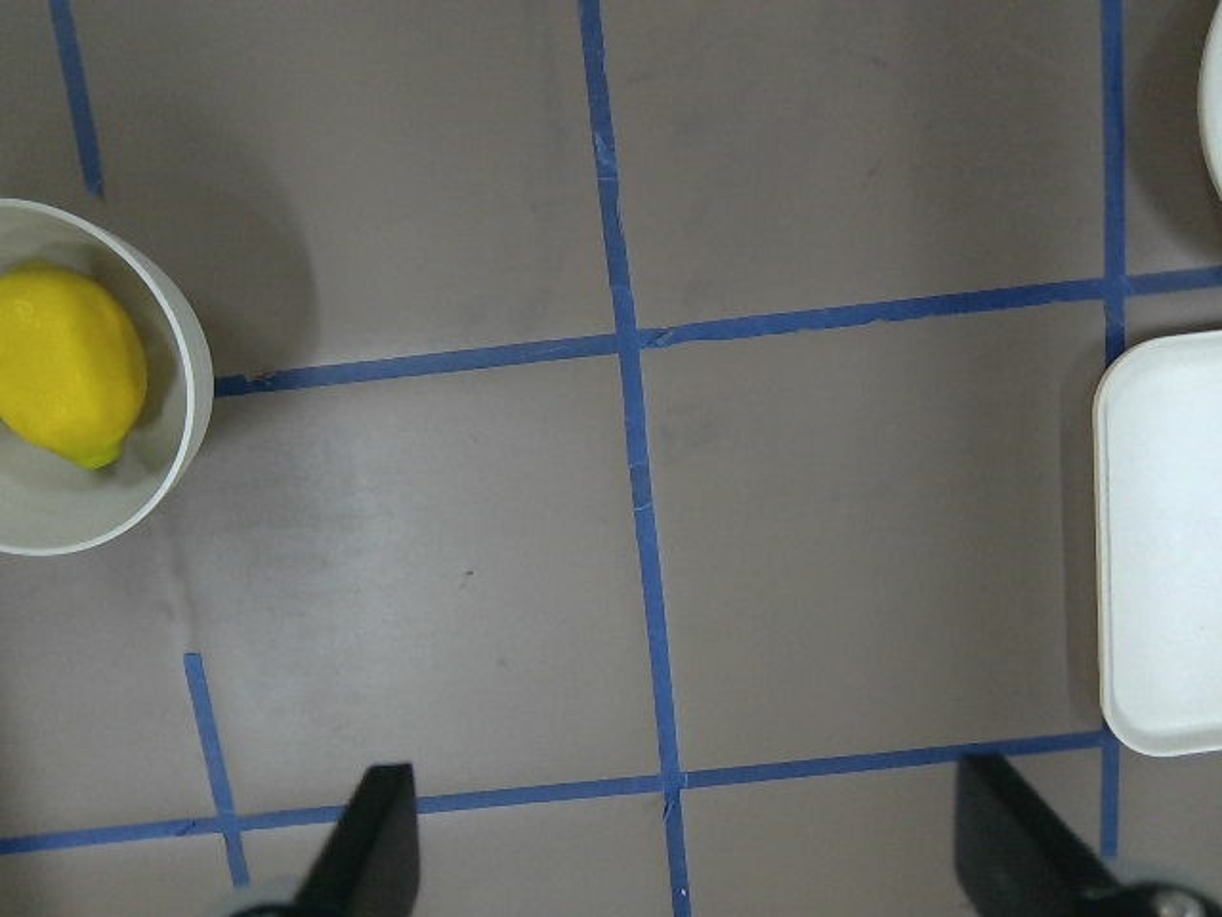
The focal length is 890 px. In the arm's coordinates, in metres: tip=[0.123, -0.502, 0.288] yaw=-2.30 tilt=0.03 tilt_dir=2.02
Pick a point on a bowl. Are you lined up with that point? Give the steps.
Bowl: at (62, 507)
Going straight down, the gripper lands at: (645, 493)
Error right in the picture ~ -0.275 m
Error up in the picture ~ 0.006 m
Picture right, in the arm's axes = (cos(yaw), sin(yaw)) = (cos(-2.30), sin(-2.30)) = (-0.666, -0.746)
Picture up, in the arm's axes = (-sin(yaw), cos(yaw)) = (0.746, -0.666)
Move = error right * picture right + error up * picture up = -0.275 * (-0.666, -0.746) + 0.006 * (0.746, -0.666) = (0.188, 0.201) m
New position = tip + move = (0.123, -0.502) + (0.188, 0.201) = (0.311, -0.301) m
Length of the move = sqrt(0.188**2 + 0.201**2) = 0.275 m
Lined up (within 0.02 m)? 0.275 >= 0.02, so no
